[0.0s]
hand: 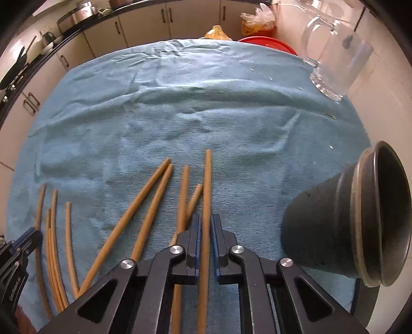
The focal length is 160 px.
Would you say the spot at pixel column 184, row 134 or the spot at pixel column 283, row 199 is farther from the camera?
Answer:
the spot at pixel column 184, row 134
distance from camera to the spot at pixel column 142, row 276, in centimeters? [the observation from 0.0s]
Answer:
5.7 cm
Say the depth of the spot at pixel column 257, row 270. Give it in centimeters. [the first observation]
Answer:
5.7 cm
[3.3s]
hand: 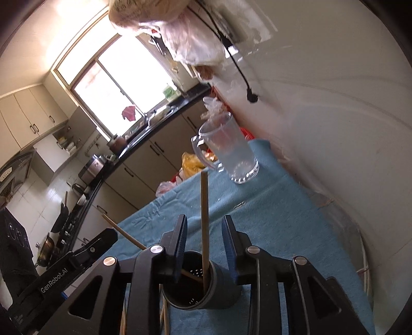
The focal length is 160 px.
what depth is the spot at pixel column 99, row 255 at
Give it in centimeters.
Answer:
12.5 cm
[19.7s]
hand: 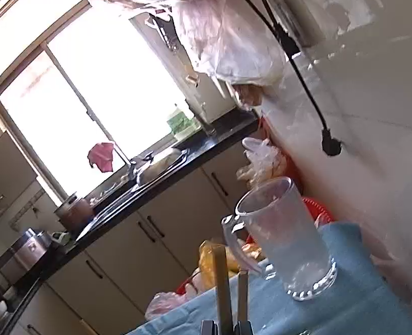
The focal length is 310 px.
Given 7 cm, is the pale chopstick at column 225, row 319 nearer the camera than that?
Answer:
no
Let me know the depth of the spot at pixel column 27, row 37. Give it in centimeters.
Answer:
185.5 cm
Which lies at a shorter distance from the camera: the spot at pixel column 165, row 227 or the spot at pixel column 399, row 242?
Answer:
the spot at pixel column 399, row 242
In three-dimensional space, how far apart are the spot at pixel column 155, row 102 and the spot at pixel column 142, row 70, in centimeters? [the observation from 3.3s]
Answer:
45.7 cm
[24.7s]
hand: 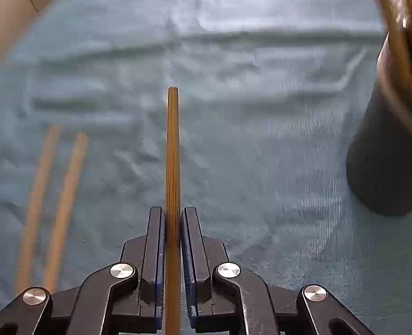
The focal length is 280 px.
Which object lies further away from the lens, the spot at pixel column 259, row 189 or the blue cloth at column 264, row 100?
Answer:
the blue cloth at column 264, row 100
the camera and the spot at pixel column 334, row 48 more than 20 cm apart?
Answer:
yes
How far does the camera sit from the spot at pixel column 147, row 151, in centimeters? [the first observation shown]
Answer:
14.6 cm
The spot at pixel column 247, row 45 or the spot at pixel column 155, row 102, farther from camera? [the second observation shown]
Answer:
the spot at pixel column 155, row 102
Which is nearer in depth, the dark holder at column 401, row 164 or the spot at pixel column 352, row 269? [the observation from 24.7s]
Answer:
the dark holder at column 401, row 164
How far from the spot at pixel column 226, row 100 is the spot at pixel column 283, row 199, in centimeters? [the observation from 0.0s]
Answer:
12.6 cm
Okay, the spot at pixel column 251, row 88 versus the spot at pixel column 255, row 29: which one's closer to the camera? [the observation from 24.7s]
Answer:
the spot at pixel column 251, row 88
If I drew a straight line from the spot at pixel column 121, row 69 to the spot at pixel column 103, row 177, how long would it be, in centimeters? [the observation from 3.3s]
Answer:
131.3 cm
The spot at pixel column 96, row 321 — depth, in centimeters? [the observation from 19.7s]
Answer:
158.5 cm
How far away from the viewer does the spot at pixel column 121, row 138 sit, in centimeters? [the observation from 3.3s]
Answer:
167.4 cm
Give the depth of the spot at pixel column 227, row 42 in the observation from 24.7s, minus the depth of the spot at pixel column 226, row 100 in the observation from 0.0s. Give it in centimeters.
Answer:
10.5 cm
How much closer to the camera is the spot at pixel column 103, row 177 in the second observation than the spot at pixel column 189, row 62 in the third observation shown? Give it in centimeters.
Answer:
27.0 cm
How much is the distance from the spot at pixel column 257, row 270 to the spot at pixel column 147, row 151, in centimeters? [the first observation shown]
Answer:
13.5 cm
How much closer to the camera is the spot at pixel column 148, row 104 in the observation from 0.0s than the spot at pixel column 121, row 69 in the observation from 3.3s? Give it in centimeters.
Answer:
121.7 cm
